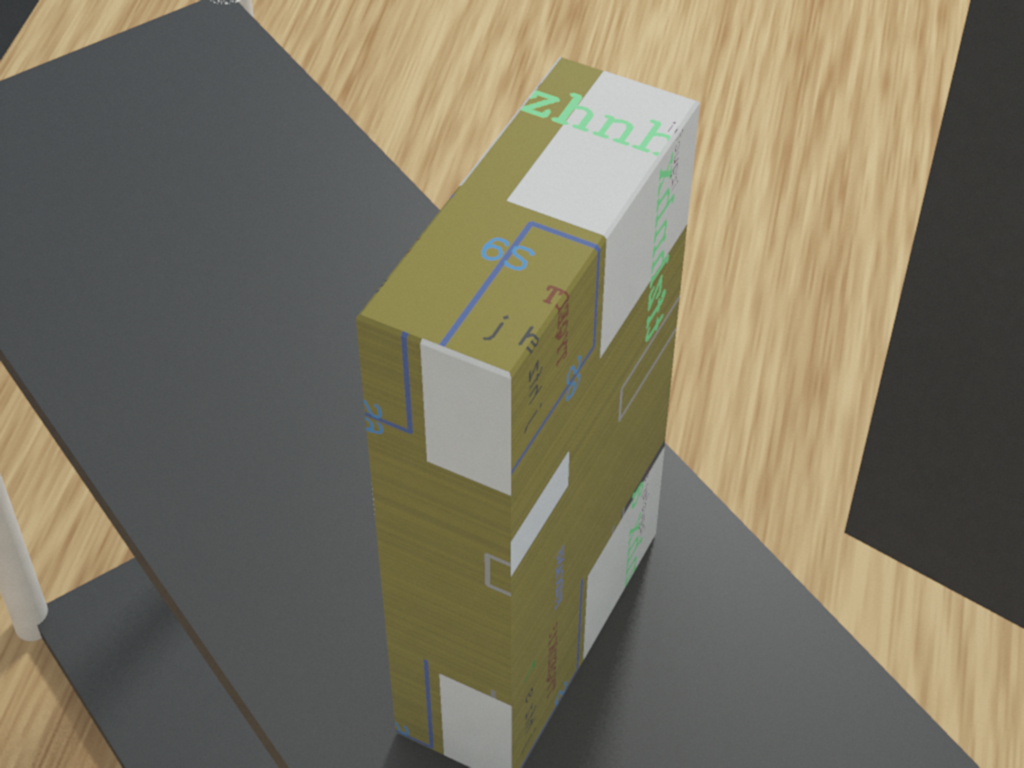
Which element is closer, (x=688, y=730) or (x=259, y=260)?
(x=688, y=730)

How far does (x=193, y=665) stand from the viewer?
866 millimetres

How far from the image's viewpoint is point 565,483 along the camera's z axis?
421 mm

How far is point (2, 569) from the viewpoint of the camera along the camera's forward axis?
84.3 cm

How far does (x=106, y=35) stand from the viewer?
3.934 feet

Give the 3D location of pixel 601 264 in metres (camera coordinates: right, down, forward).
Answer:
(0.019, -0.026, 0.384)

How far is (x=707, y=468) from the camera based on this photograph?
96.0 cm

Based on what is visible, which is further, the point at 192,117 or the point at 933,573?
the point at 933,573

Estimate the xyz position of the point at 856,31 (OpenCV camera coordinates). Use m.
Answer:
(0.230, -0.236, 1.202)

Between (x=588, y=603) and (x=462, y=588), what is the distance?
0.075 metres

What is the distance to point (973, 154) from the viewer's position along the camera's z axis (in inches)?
24.58

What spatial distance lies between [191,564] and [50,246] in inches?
5.78

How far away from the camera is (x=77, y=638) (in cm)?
87.6

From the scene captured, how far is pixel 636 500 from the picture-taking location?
0.496m

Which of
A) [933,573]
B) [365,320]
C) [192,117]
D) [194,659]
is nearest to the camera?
[365,320]

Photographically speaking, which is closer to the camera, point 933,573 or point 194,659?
point 933,573

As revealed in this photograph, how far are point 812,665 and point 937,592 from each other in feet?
1.386

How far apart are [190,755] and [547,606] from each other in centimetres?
43.4

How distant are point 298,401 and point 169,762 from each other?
325 mm

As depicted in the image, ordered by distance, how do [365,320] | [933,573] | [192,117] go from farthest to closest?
[933,573] > [192,117] > [365,320]

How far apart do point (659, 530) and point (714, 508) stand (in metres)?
0.019

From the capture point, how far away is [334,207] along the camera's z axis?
629 millimetres

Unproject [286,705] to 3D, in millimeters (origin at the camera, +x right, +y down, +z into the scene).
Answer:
(-63, 89, 499)
